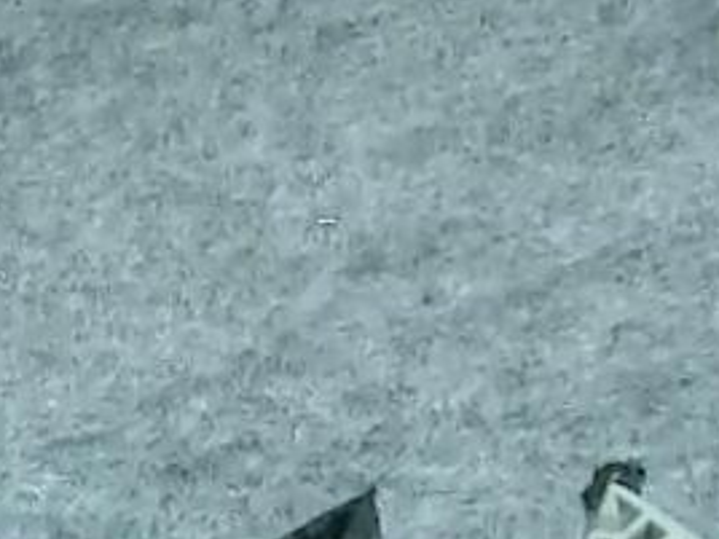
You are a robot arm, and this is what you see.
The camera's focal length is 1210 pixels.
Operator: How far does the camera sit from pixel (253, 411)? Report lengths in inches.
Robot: Around 7.9 in.
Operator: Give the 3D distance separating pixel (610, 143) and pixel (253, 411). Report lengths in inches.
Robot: Around 3.0 in.
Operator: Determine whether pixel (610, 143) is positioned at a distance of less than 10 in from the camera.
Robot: Yes.
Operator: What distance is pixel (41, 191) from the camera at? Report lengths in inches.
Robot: Around 8.9 in.
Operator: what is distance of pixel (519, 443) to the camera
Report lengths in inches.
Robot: Around 7.5 in.
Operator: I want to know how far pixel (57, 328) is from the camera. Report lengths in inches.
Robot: Around 8.5 in.
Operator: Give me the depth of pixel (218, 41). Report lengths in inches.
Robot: Around 9.1 in.
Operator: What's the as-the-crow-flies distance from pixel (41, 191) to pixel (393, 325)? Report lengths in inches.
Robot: Around 2.9 in.
